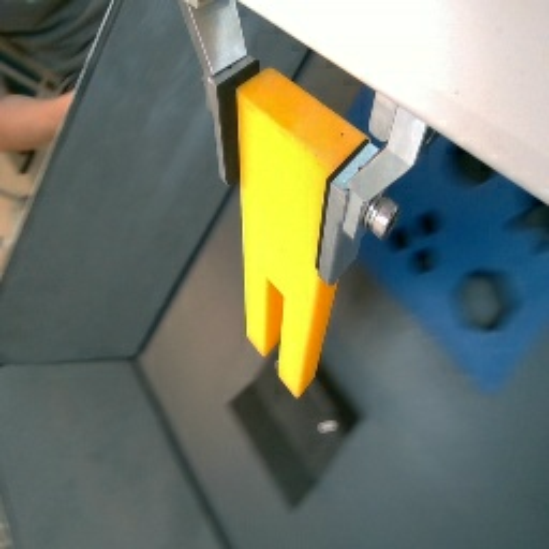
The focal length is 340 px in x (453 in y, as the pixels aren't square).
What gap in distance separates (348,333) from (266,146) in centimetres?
28.2

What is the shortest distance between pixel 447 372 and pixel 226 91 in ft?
1.020

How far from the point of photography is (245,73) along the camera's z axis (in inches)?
5.41

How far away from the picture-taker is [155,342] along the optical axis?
20.70 inches

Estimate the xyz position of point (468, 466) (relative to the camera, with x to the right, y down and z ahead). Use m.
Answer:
(0.194, 0.140, 0.321)

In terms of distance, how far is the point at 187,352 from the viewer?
19.42 inches

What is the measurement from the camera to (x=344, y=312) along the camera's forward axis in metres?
0.390

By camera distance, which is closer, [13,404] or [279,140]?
[279,140]

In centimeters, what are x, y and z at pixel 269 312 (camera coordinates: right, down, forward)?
(0.1, 1.8, 21.4)

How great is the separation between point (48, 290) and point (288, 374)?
1.409ft

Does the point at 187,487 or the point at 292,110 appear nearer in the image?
the point at 292,110

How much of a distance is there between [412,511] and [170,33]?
0.494m

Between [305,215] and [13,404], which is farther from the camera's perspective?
[13,404]

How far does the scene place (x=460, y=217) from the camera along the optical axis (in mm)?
298

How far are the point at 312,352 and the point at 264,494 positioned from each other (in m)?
0.273

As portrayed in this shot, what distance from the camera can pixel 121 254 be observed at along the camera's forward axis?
19.10 inches

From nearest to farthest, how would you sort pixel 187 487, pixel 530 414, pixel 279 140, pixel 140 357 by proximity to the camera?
pixel 279 140, pixel 530 414, pixel 187 487, pixel 140 357

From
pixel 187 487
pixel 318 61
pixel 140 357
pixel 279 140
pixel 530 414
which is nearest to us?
pixel 279 140

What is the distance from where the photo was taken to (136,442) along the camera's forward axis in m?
0.481

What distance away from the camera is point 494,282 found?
313 millimetres

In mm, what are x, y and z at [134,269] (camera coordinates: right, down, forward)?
(-198, -6, 493)

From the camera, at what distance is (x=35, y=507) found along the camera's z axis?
0.429 metres

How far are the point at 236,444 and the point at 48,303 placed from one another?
0.324 meters
